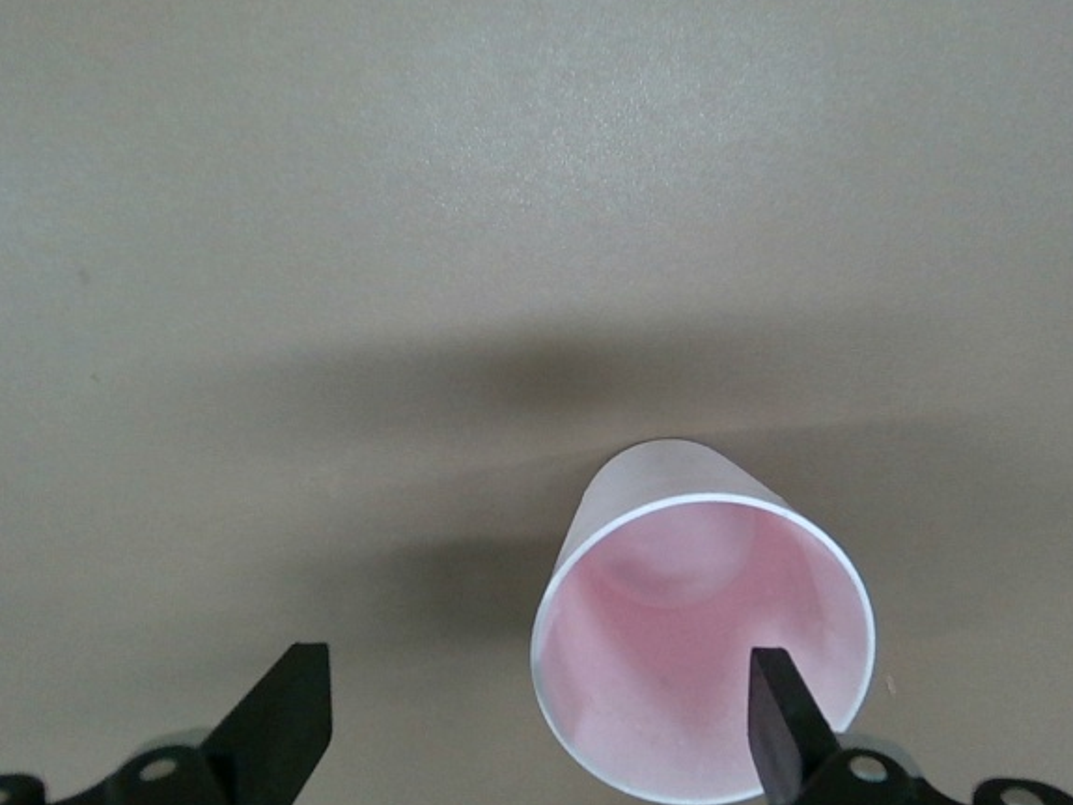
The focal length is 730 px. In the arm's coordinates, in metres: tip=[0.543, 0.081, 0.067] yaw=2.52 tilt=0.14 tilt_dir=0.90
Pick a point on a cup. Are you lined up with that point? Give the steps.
Cup: at (704, 654)
Going straight down, the gripper lands at: (542, 664)
Gap right in the image ≈ 0.044 m
Gap up in the image ≈ -0.025 m
Image right, in the arm's axes = (cos(yaw), sin(yaw)) = (cos(2.52), sin(2.52)) = (-0.813, 0.582)
Image up, in the arm's axes = (-sin(yaw), cos(yaw)) = (-0.582, -0.813)
Move = gap right × image right + gap up × image up = 0.044 × (-0.813, 0.582) + (-0.025) × (-0.582, -0.813) = (-0.021, 0.046) m
New position = tip + move = (0.543, 0.081) + (-0.021, 0.046) = (0.522, 0.127) m
Length of the move = √((-0.021)² + 0.046²) = 0.051 m
Lined up (within 0.02 m)? 0.051 ≥ 0.02, so no
